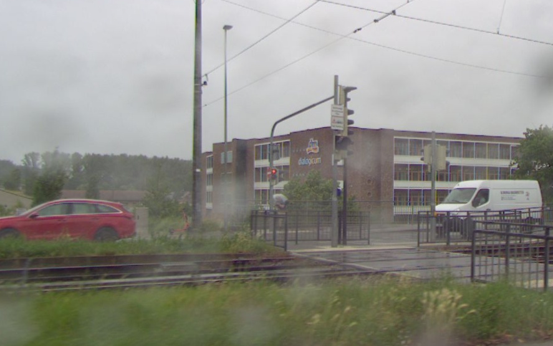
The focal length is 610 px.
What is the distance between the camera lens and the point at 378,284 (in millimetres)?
6761

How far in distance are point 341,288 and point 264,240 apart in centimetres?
805

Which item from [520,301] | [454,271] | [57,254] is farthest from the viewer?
[57,254]

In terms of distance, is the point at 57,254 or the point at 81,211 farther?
the point at 81,211

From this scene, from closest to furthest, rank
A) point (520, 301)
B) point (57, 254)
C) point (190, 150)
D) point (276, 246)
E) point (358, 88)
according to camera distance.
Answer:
point (520, 301) → point (57, 254) → point (276, 246) → point (358, 88) → point (190, 150)

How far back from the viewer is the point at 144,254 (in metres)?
13.2

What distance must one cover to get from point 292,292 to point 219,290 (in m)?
0.75

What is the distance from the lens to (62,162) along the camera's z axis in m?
40.5

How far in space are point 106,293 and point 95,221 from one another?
47.1 feet

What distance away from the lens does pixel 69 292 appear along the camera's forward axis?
243 inches

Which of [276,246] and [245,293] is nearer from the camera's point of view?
[245,293]

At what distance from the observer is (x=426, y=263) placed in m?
8.18

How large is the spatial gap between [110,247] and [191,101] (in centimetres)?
1959

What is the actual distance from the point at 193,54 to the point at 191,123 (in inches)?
133

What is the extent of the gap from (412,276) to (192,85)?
83.3 ft

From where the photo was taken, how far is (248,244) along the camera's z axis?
47.2 ft

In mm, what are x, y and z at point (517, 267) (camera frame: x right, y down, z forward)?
(3059, 1158, 7437)

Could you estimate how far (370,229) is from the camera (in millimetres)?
16514

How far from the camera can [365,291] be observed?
6.59m

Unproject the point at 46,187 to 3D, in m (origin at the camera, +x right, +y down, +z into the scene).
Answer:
(-13.86, 0.91, 39.74)

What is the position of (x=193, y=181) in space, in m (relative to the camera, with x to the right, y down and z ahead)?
(-4.11, 0.41, 31.96)

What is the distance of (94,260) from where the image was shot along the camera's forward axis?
12148 millimetres
